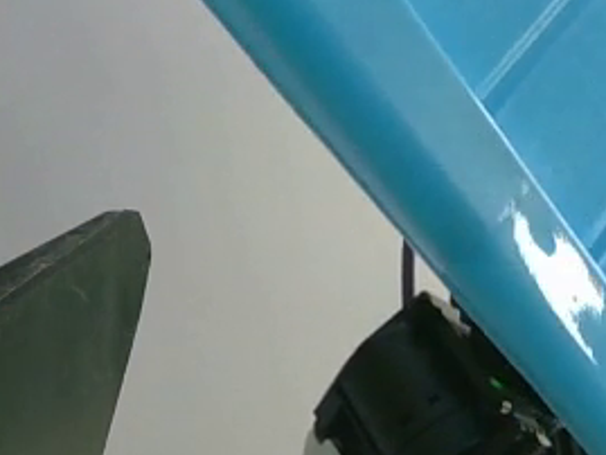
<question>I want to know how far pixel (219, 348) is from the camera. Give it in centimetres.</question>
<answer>It's 75.5 centimetres away.</answer>
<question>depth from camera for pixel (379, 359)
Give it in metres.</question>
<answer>Looks like 0.399 metres.</answer>
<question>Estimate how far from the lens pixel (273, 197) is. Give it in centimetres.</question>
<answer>It's about 73.8 centimetres away.</answer>
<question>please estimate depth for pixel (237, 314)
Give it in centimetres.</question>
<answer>75.3 centimetres or so.</answer>
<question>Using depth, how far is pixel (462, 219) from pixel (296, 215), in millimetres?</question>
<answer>Around 592 millimetres.</answer>
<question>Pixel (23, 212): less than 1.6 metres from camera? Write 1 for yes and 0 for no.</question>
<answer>1</answer>
